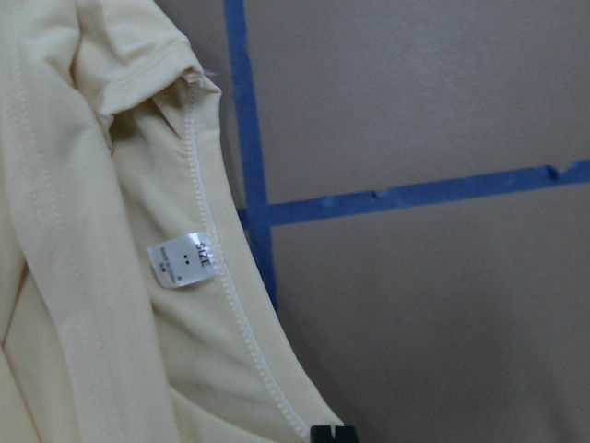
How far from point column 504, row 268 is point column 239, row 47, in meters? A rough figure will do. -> I get 0.16m.
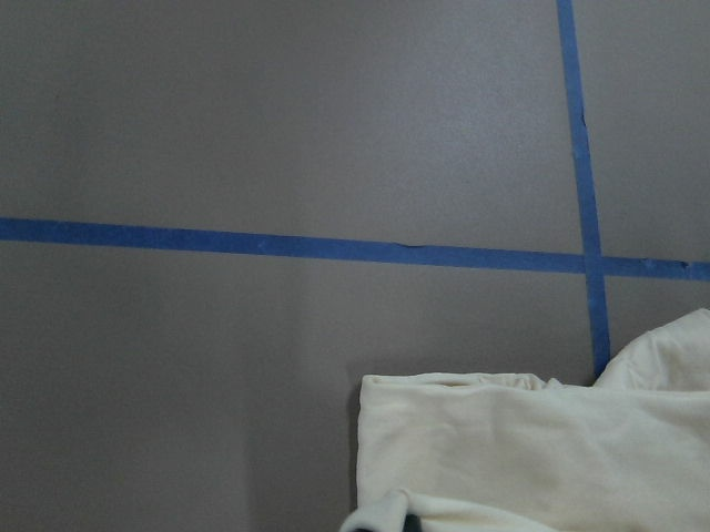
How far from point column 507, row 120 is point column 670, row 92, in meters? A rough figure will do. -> I get 0.10m.
